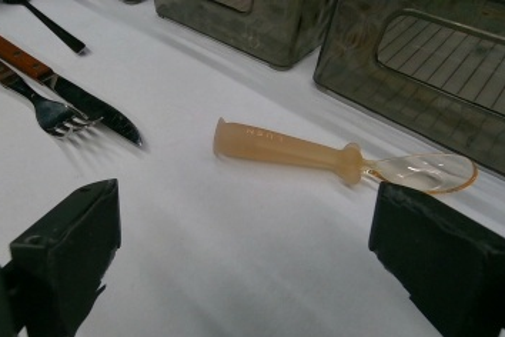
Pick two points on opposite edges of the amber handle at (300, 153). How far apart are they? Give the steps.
Physical span ≈ 8.0 cm
Opposite edges: (214, 138), (361, 165)
Span in pixels = sqrt((361 - 214)^2 + (165 - 138)^2) = 149 px
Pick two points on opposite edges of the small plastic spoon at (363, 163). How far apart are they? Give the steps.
Physical span ≈ 13.8 cm
Opposite edges: (214, 140), (473, 180)
Span in pixels = sqrt((473 - 214)^2 + (180 - 140)^2) = 262 px
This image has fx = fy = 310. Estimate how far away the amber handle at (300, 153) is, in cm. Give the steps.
Depth = focal length * physical span / span in pixels = 310 * 8.0 / 149 = 16.6 cm
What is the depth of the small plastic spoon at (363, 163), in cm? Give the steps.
Depth = focal length * physical span / span in pixels = 310 * 13.8 / 262 = 16.3 cm
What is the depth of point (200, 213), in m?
0.153
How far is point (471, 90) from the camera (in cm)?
20.7
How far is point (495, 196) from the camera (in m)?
0.157
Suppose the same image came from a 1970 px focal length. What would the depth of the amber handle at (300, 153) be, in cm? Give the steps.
Depth = focal length * physical span / span in pixels = 1970 * 8.0 / 149 = 105.8 cm
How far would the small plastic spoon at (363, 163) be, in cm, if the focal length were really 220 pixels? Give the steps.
Depth = focal length * physical span / span in pixels = 220 * 13.8 / 262 = 11.6 cm
